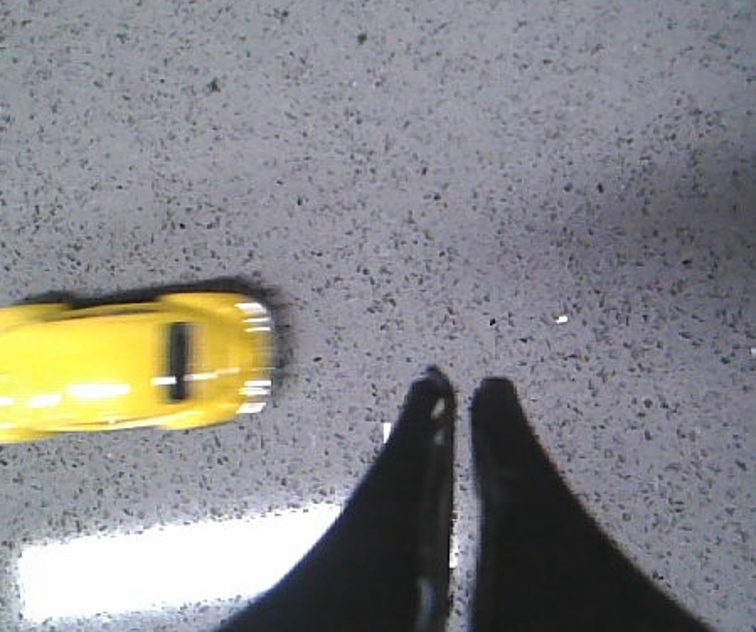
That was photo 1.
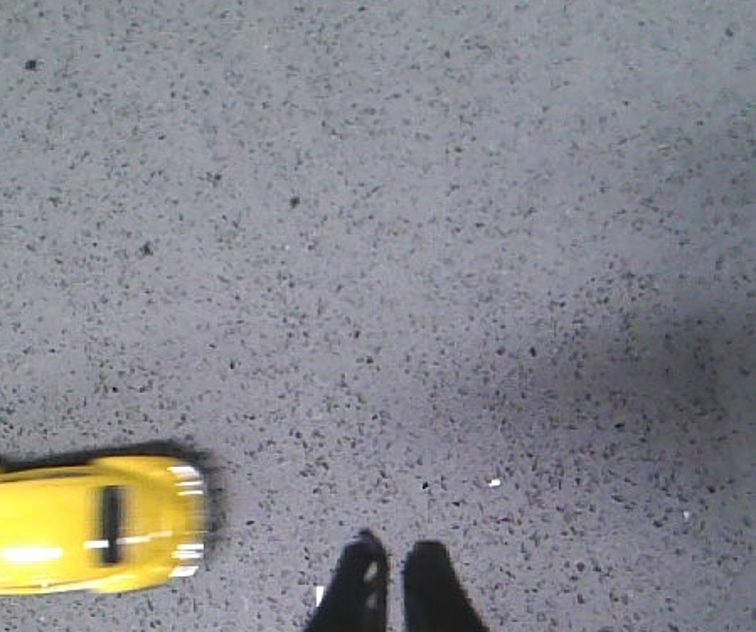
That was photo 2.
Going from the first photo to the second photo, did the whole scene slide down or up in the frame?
Down

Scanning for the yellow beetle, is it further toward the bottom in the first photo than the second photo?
No

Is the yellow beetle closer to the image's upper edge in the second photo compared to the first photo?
No

